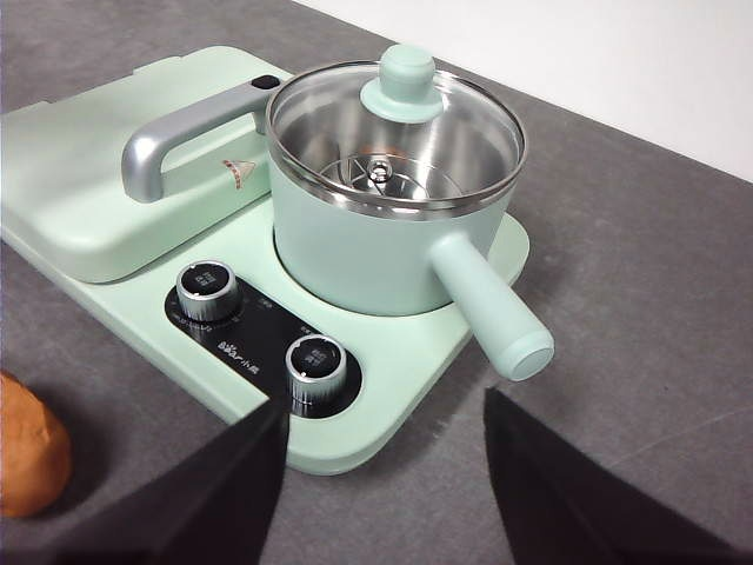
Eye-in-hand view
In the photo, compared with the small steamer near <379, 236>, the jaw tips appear lower.
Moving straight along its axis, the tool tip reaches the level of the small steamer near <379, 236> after 17.3 centimeters.
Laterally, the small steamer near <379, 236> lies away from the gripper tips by 0.4 centimeters to the left.
